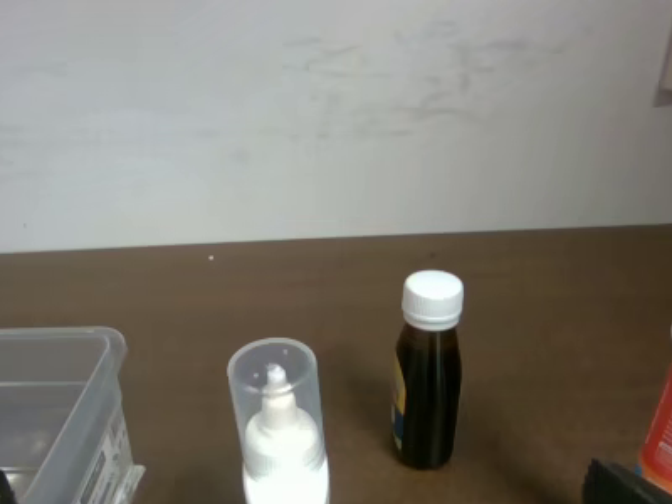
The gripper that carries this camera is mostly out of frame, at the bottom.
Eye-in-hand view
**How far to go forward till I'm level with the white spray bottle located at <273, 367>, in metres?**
Looks like 0.086 m.

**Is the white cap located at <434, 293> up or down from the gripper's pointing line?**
The gripper should go down.

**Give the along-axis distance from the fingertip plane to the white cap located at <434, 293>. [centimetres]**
Around 18.0 cm forward.

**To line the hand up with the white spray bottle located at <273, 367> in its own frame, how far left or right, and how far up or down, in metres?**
Go 0.002 m left and 0.025 m down.

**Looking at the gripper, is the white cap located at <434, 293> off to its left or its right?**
Right for the white cap located at <434, 293>.

